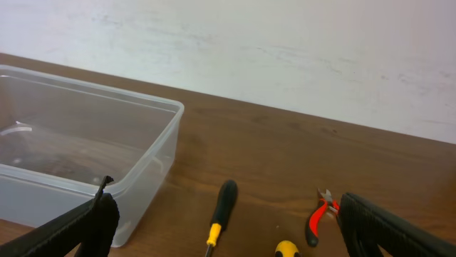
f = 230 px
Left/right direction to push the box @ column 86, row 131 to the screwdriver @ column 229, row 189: right.
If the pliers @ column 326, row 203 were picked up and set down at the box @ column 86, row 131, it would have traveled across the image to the left.
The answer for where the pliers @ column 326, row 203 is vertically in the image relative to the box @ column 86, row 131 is down.
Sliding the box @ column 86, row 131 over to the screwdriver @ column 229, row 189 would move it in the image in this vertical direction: down.
